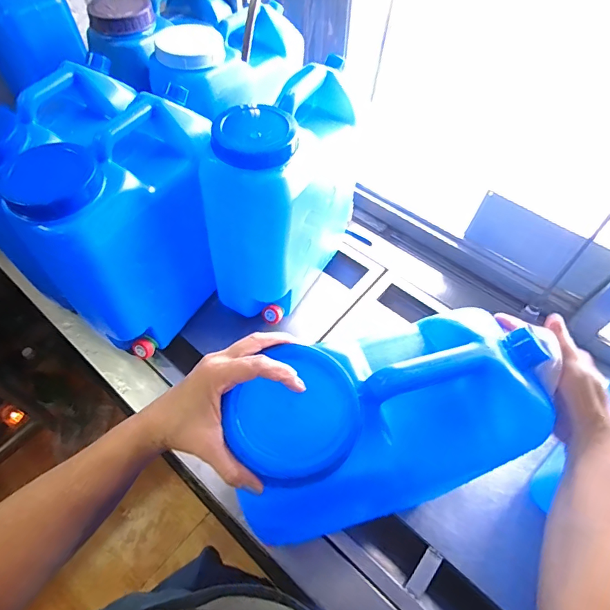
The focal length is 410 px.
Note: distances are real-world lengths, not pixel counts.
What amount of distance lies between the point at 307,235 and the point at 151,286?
10.98 inches

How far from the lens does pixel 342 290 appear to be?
3.152 ft

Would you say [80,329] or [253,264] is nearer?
[253,264]

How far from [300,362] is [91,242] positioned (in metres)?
0.35

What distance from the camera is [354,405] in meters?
0.36

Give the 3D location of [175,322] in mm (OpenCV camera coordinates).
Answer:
(-265, 35, 832)

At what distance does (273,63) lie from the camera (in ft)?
2.78

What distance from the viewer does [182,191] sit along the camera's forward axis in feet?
2.04

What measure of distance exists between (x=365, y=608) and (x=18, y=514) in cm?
60.2

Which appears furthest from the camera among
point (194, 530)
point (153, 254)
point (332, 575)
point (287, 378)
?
point (194, 530)

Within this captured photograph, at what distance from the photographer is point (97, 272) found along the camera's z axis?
581mm

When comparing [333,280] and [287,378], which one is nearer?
[287,378]

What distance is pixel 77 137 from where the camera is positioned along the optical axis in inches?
26.49

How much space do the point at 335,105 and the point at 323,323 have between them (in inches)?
17.09

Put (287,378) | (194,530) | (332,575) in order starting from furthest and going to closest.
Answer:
(194,530) → (332,575) → (287,378)

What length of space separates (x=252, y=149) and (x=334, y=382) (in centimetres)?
34.3

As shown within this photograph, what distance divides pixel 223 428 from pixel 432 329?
0.870ft

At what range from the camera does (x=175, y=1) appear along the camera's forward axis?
2.919 ft

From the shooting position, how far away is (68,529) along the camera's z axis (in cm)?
33.0

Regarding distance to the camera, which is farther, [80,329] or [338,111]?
[80,329]

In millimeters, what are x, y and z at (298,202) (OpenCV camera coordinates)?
(-11, -153, 613)

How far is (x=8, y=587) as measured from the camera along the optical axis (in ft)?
1.03

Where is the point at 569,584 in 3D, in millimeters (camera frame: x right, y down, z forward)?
(205, 218, 345)
